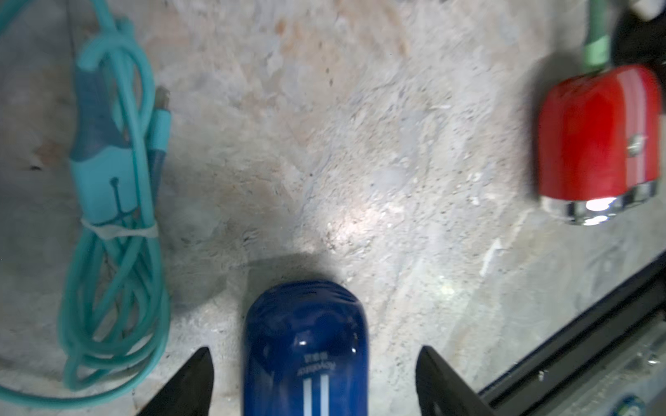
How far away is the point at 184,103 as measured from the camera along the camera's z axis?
99mm

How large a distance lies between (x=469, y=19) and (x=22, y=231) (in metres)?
0.201

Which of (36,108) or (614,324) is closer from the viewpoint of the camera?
(36,108)

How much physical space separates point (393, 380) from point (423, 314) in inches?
1.54

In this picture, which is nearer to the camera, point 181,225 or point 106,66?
point 106,66

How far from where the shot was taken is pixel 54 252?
95mm

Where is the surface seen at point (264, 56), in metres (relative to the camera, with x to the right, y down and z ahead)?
(-0.027, -0.056, 0.105)

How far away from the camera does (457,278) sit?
0.536 feet

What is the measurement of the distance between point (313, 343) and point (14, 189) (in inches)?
4.56

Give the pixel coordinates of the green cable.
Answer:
(594, 11)

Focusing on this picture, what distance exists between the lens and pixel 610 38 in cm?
16.4

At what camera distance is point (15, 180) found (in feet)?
0.285

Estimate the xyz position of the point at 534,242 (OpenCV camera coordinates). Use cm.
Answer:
(12.2, 1.9, 17.9)

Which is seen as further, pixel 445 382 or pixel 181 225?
pixel 181 225

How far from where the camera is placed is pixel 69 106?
0.087 m

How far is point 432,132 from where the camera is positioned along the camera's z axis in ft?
0.454

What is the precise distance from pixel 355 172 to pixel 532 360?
7.13 inches

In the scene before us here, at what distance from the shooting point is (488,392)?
0.191 meters
